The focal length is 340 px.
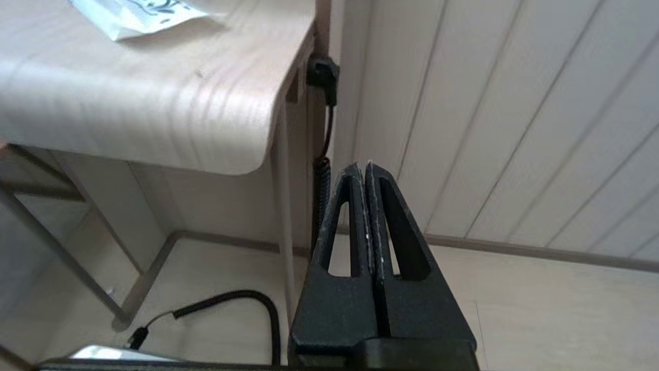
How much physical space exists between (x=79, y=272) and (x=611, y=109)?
1.186 m

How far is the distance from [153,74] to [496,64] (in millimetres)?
610

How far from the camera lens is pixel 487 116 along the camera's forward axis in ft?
2.415

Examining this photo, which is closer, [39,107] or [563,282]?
[39,107]

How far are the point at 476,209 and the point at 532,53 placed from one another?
458 mm

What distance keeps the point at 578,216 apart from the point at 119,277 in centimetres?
133.7

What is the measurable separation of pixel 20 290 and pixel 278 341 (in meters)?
0.772

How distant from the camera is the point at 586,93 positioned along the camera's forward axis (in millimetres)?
668

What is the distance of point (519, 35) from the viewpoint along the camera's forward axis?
1.984 ft

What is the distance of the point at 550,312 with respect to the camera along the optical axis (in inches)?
36.81

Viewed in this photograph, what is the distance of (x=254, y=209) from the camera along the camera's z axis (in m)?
0.982

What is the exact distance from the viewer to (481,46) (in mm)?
627

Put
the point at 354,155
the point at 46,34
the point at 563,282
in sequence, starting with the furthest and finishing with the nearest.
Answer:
the point at 563,282
the point at 354,155
the point at 46,34

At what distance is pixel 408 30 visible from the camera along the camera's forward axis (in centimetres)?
62.5

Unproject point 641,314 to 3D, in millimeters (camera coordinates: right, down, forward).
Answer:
(868, 359, 930)

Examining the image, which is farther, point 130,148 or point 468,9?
point 468,9

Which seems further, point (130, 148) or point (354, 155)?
point (354, 155)

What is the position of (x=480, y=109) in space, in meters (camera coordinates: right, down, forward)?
(0.324, -0.163, 0.725)

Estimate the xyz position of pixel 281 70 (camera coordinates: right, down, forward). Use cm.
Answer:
(-4.2, -10.1, 29.9)

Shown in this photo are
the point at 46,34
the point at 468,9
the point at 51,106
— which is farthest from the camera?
the point at 468,9

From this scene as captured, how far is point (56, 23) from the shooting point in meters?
0.334

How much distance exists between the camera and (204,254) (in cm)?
108.2

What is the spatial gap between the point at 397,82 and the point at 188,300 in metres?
0.820
